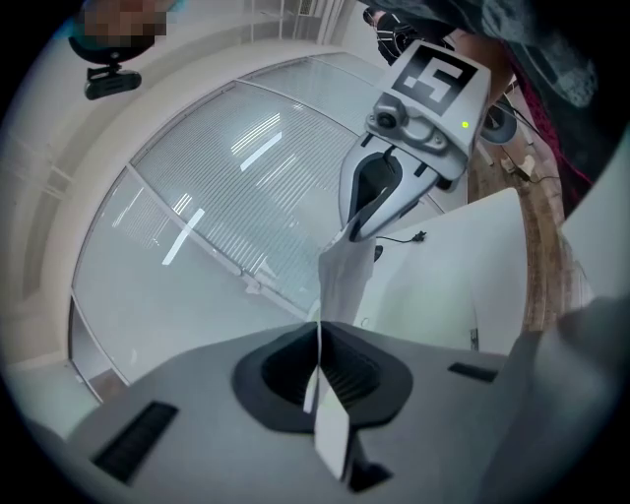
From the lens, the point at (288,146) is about 28.4 in away.
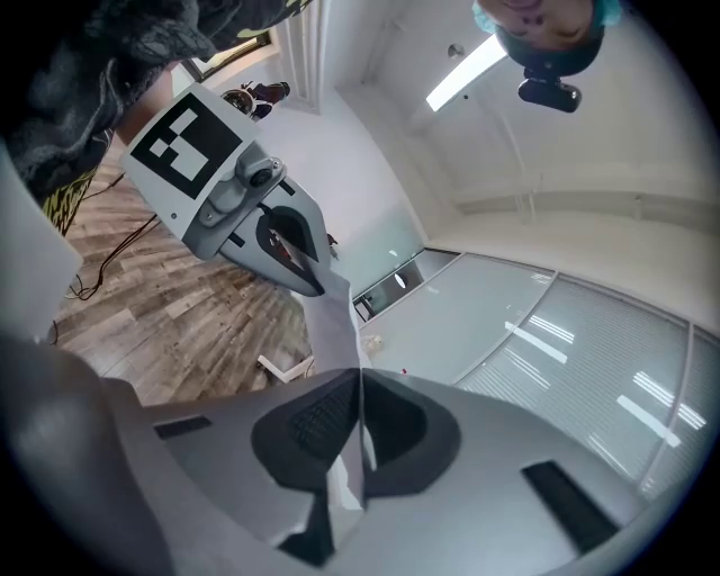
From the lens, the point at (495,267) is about 50.7 in away.
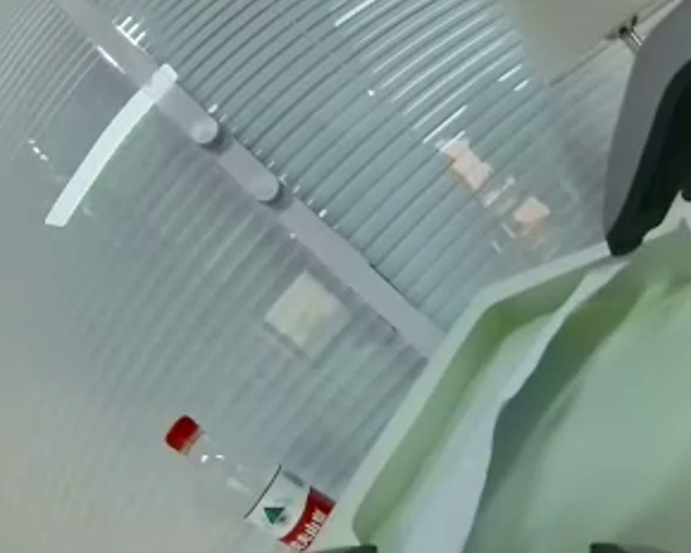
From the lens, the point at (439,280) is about 17.0 in away.
